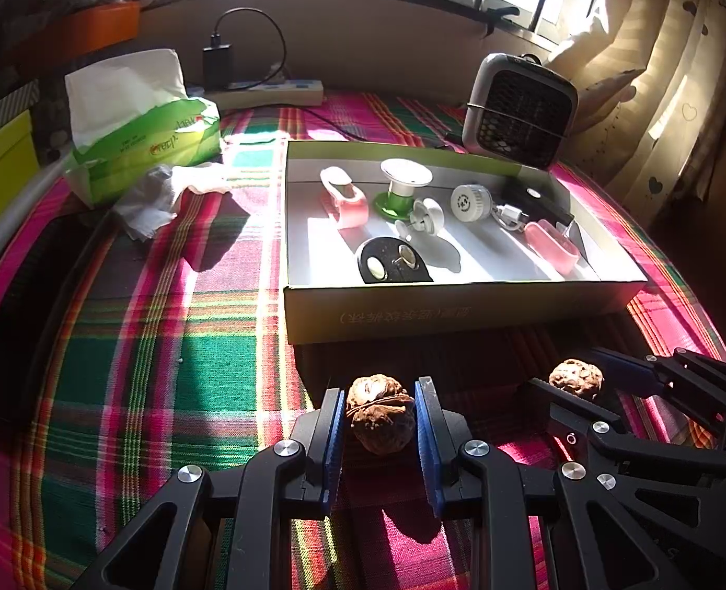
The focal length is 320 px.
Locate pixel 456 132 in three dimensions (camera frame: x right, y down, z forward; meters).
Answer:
(0.127, -0.228, 0.395)

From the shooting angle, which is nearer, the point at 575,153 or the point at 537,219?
the point at 537,219

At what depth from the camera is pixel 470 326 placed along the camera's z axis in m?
0.15

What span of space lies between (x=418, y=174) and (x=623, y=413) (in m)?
0.20

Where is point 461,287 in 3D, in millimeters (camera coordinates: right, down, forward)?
(40, -3, 128)

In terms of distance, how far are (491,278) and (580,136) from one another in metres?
0.74

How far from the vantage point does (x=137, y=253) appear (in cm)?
16.5

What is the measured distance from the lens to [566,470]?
60mm

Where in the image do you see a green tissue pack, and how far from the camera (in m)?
[145,148], 0.193 m

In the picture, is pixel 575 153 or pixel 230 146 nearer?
pixel 230 146

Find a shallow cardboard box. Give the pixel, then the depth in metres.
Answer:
[432, 310], 0.136 metres

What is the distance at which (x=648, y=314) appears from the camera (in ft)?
0.66

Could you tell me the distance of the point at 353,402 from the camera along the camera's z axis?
4.17 inches

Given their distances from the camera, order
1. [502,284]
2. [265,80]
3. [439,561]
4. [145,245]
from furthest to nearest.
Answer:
[265,80] > [145,245] > [502,284] > [439,561]

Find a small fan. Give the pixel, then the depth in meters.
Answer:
[521, 112], 0.273 meters

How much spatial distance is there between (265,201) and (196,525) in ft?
0.66

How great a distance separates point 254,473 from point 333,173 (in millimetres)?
182

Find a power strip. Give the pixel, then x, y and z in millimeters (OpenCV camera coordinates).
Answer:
[275, 91], at (-119, -271, 357)

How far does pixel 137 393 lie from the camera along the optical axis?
0.367 ft

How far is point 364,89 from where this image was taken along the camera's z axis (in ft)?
1.71

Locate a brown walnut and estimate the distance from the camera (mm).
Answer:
(380, 415), 97 mm

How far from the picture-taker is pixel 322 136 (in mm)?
303
